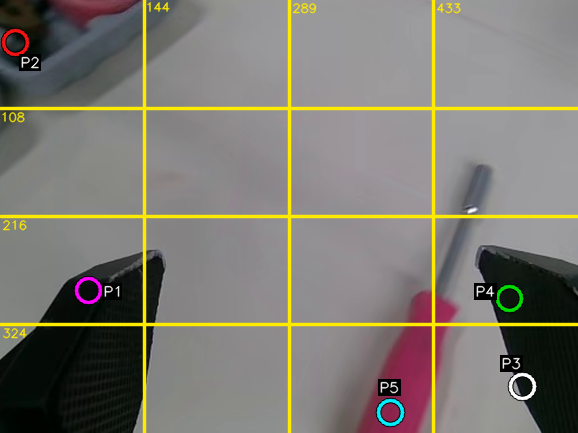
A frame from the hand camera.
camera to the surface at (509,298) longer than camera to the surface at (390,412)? no
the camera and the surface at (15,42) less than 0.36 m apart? yes
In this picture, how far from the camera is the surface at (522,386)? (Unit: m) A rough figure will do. around 0.08 m
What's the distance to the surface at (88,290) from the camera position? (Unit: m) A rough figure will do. around 0.07 m
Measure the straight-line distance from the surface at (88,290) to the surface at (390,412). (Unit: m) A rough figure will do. around 0.13 m
